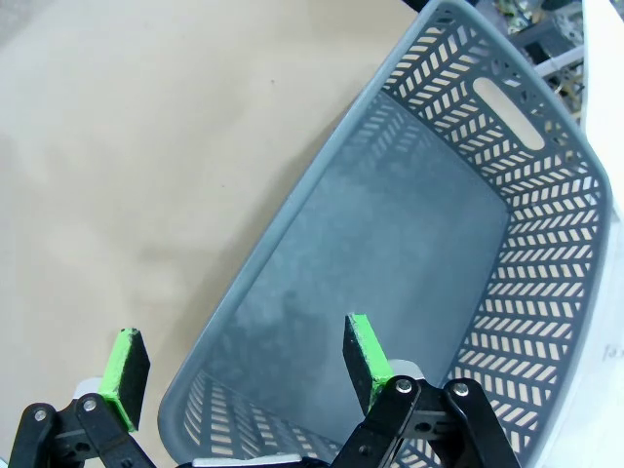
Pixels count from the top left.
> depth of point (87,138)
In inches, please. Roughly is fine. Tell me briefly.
Looks like 9 in.
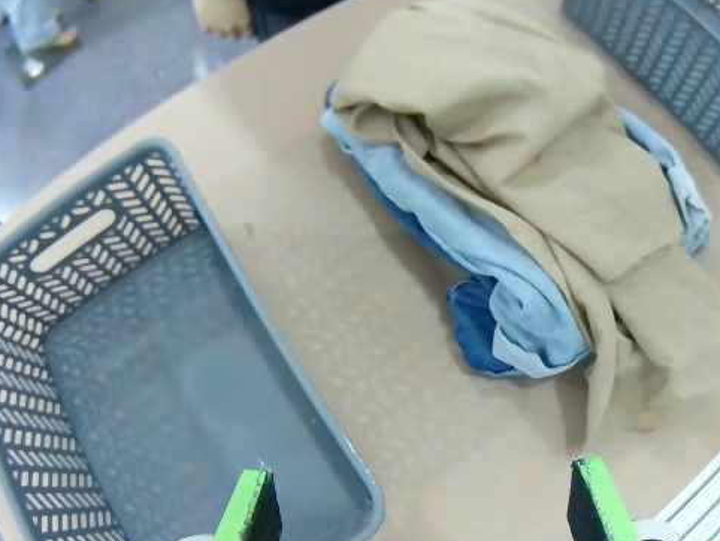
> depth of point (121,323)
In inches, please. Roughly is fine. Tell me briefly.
Looks like 18 in.
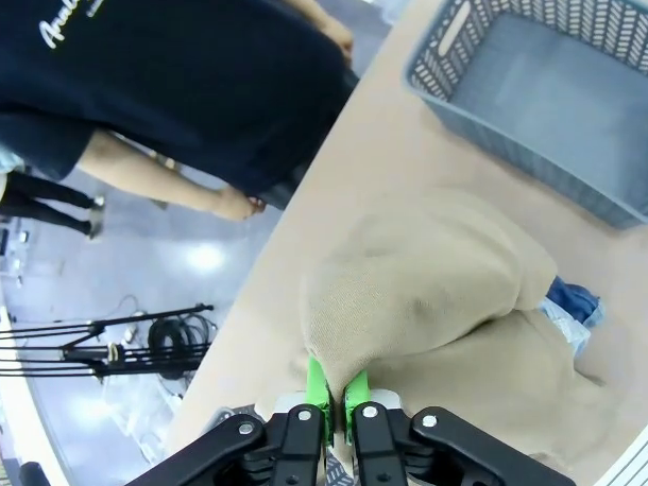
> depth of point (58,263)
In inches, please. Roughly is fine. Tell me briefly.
Looks like 111 in.
